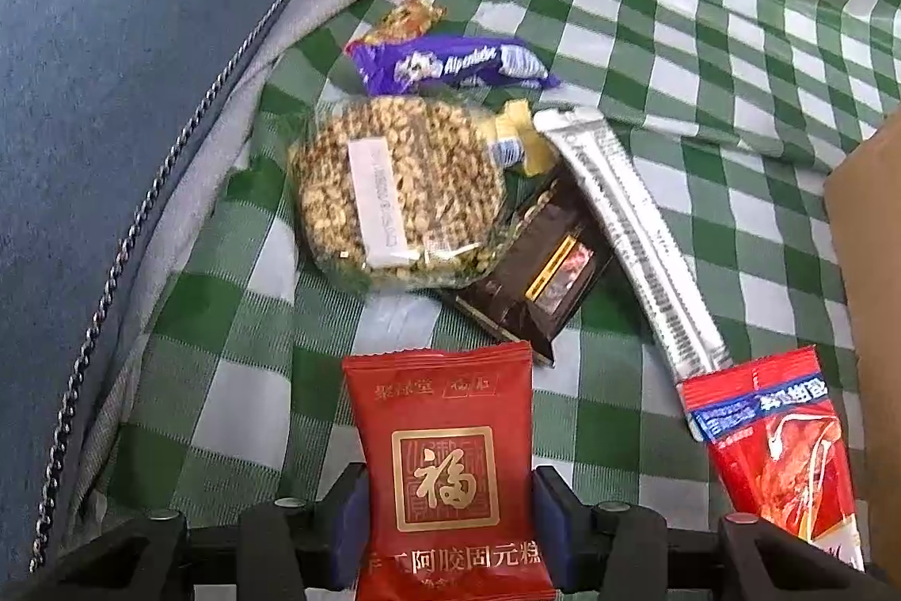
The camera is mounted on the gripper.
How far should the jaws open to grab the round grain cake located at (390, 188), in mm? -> Best guess: 79 mm.
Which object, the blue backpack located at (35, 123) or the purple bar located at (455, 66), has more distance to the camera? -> The farther one is the purple bar.
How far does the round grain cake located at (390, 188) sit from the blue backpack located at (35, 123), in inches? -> I'd say 5.1 in.
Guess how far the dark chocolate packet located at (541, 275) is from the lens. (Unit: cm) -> Around 23.8 cm.
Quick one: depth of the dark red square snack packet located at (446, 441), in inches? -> 5.8 in.
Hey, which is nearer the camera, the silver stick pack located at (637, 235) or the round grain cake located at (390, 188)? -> The round grain cake sits closer.
